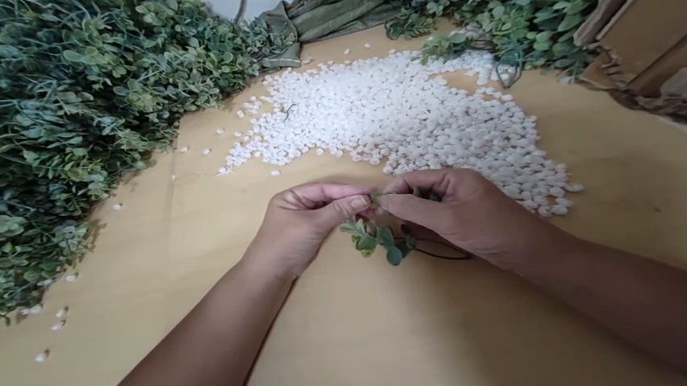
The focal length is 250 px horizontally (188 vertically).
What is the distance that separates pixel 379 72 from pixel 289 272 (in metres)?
0.309

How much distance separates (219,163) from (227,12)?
0.341 meters

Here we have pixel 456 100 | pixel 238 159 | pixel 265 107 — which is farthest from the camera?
pixel 265 107

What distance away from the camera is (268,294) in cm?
18.6

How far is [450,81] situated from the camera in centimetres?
28.6

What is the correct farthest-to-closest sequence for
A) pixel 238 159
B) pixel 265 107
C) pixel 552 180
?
pixel 265 107 > pixel 238 159 > pixel 552 180

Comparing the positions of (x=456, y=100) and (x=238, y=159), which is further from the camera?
(x=238, y=159)

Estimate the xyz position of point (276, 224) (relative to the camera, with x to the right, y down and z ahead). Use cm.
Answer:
(-4.9, 2.9, 18.6)

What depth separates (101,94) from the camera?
268 mm

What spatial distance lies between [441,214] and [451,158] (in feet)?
0.357

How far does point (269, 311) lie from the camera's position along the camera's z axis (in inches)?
7.76

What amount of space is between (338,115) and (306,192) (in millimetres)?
151

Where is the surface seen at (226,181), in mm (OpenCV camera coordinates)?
(-142, -19, 292)

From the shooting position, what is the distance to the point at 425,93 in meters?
0.283

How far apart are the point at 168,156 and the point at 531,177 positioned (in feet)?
1.440

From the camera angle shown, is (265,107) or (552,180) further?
(265,107)

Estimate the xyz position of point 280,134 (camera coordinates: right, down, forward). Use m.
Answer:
(-0.078, -0.096, 0.298)

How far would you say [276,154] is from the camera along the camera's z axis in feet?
0.946

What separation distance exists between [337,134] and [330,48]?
0.233m

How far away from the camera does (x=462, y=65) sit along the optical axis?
290mm

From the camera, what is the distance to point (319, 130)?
0.286m

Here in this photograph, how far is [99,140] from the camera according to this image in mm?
309
